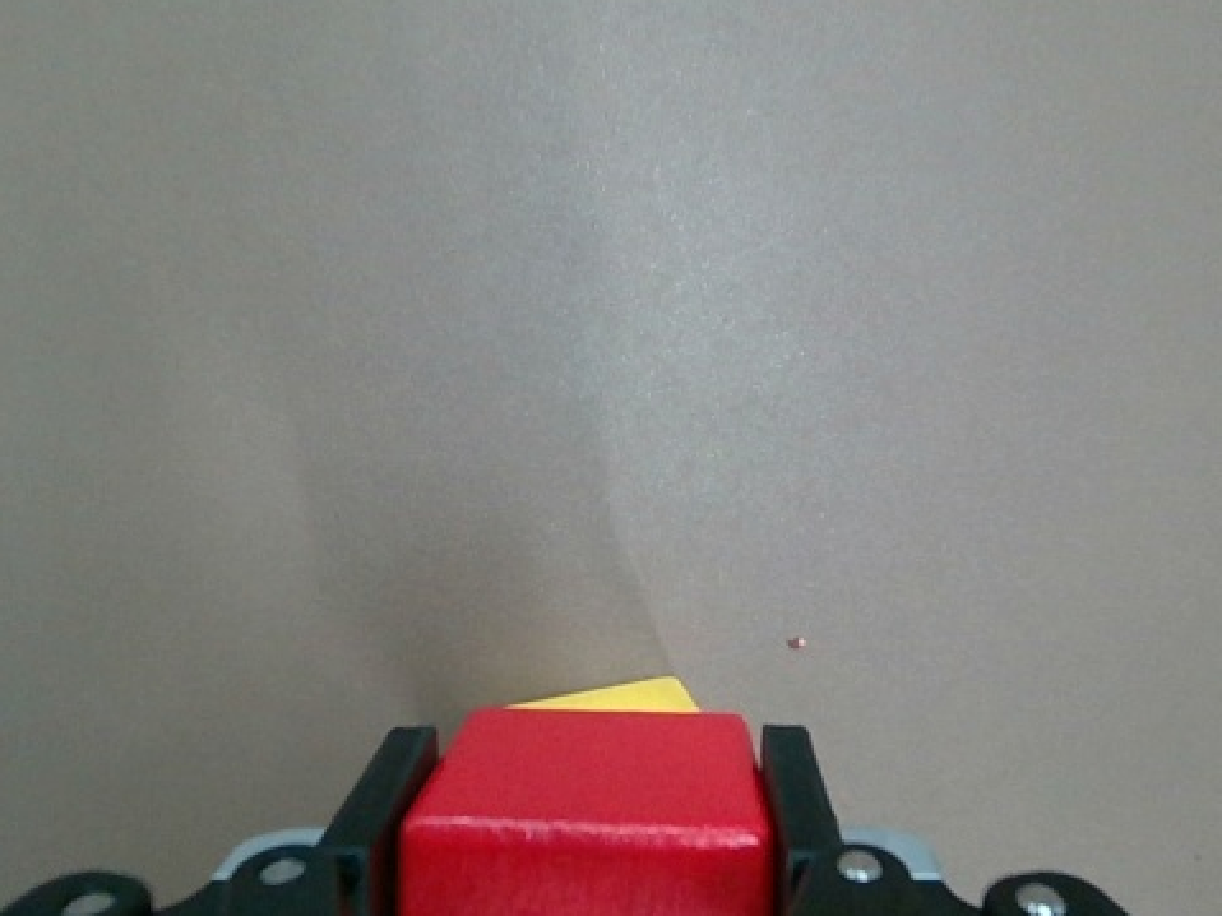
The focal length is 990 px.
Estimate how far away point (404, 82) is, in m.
0.239
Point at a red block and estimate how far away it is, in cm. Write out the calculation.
Pixel: (585, 853)
Edge pixels: (401, 858), (771, 858)
Span in the image = 771 - 401 = 370 px
Real span ≈ 4.6 cm
Distance = focal length · real span / span in the image = 990 · 4.6 / 370 = 12.3 cm
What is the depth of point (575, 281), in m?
0.240
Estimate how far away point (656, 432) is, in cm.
23.9
